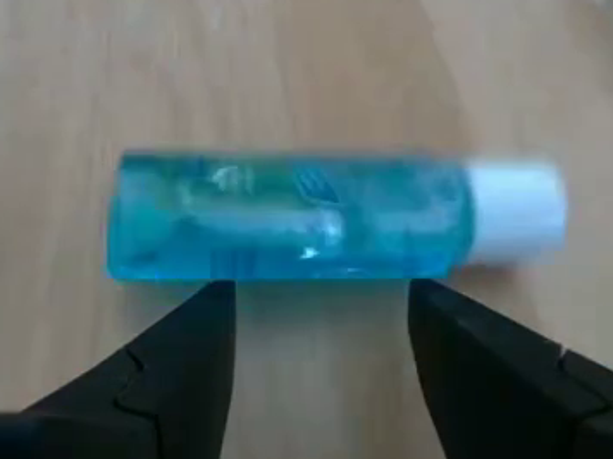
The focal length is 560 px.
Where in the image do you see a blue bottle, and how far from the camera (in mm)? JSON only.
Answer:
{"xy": [291, 217], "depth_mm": 104}

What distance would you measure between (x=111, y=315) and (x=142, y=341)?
4.0cm

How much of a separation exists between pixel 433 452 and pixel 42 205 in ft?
0.320

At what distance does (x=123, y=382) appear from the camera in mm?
64

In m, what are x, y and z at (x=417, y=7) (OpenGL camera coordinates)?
(0.034, 0.069, -0.173)

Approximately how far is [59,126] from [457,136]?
102 mm

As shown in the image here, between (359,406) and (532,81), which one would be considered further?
(532,81)

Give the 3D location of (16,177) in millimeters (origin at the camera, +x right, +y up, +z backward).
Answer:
(-67, 12, -124)

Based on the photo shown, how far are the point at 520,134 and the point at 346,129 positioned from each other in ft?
0.157

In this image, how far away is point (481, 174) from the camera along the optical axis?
0.118 metres

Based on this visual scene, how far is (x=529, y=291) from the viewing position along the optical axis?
13.0 centimetres

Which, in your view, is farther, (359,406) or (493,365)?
(359,406)

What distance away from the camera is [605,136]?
15.8cm

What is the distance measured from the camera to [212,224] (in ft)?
0.333

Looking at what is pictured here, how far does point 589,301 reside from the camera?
0.131 meters

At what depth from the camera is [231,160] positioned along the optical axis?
109 mm

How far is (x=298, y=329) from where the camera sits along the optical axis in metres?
0.117

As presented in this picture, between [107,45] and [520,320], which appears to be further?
[107,45]
